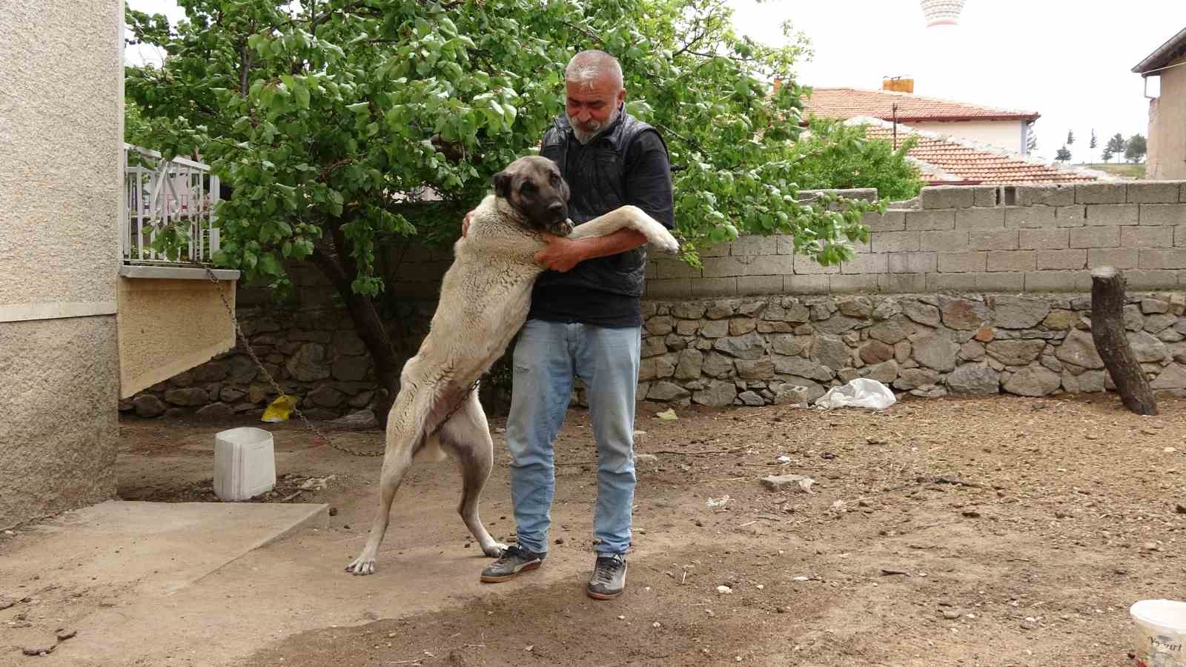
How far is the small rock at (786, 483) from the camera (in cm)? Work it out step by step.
Opposite edges: (759, 481), (814, 484)
Physical size ≈ 35.8 cm
Size in the image = √((814 - 759)² + (484 - 481)²) = 55 px
Focal length ≈ 910 px
Depth = focal length · physical size / size in the image = 910 · 35.8 / 55 = 592.3 cm
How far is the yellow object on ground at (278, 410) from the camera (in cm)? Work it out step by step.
Opposite edges: (264, 410), (294, 410)
Physical size ≈ 30.8 cm
Size in the image = 294 - 264 = 30 px
Depth = focal length · physical size / size in the image = 910 · 30.8 / 30 = 934.3 cm
